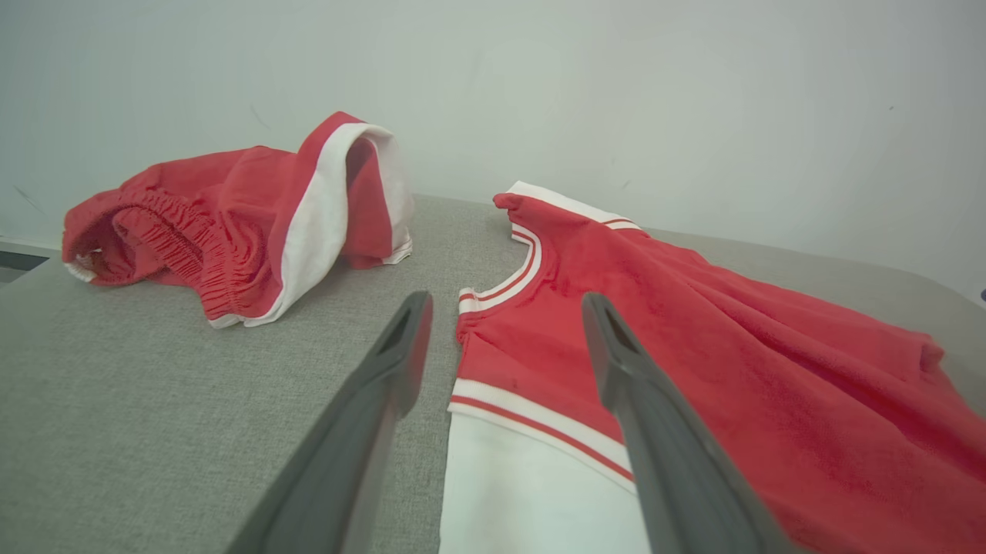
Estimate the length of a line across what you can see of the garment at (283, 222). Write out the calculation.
Physical size ≈ 21.3 cm
Endpoints: (84, 280), (407, 187)
Size in the image = √((407 − 84)² + (280 − 187)²) = 336 px
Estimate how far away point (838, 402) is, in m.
0.201
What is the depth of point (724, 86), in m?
0.536
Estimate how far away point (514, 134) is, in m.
0.566
